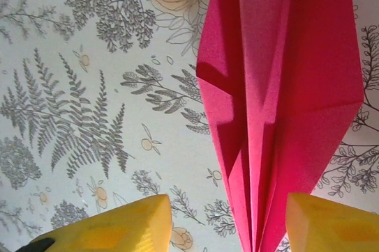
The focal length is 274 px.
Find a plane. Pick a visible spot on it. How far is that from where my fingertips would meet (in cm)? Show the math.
Where the fingertips would meet: pixel (228, 207), depth: about 9.3 cm
Plane: pixel (279, 69), depth: about 10.0 cm
Forward = object depth - fingertip depth = 10.0 - 9.3 = 0.7 cm
Right of the fingertips: about 1.9 cm
Down from the fingertips: about -4.8 cm
Straight-line distance = sqrt(forward^2 + right^2 + down^2) = sqrt(0.7^2 + 1.9^2 + (-4.8)^2) = 5.2 cm
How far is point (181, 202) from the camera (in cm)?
17.1
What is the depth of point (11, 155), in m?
0.255
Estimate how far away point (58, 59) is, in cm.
20.0
